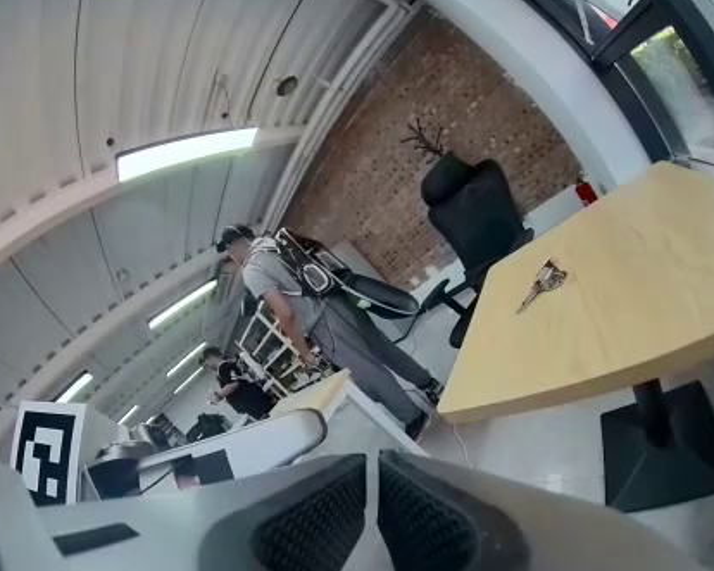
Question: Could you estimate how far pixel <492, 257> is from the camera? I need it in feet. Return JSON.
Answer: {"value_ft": 4.2}

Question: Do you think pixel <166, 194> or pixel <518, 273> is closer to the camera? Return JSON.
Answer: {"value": "pixel <518, 273>"}

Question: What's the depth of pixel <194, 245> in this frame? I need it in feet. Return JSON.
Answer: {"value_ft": 11.2}

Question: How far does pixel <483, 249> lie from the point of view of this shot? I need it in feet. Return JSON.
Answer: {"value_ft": 4.3}

